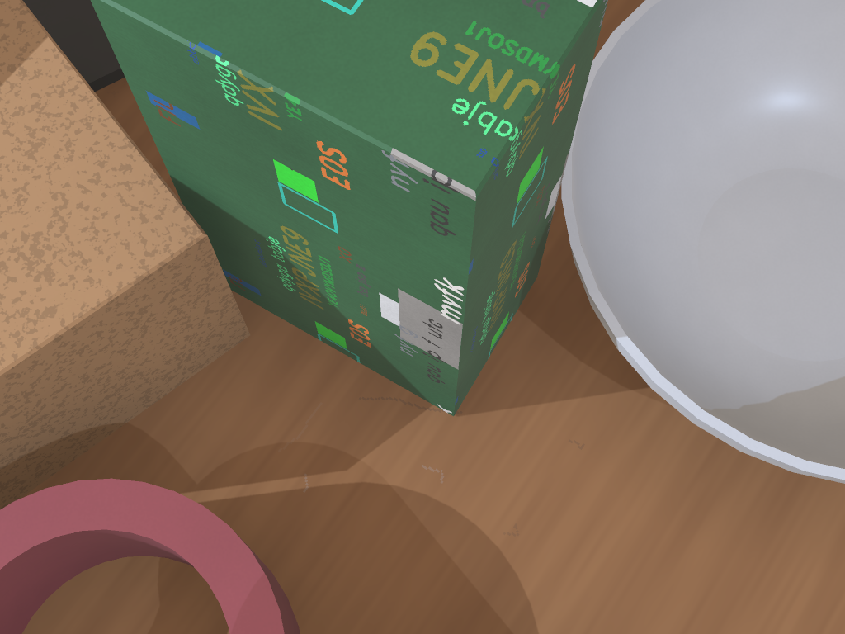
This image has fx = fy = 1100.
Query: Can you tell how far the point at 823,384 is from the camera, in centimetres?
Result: About 35.9 centimetres
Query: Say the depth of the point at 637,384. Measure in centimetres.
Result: About 36.5 centimetres
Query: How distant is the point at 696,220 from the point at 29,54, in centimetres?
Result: About 22.1 centimetres
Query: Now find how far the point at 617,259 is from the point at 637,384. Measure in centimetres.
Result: About 4.2 centimetres
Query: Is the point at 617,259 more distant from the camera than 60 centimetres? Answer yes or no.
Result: No
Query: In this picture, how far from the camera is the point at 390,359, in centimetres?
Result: About 34.2 centimetres
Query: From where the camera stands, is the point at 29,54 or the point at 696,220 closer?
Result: The point at 29,54
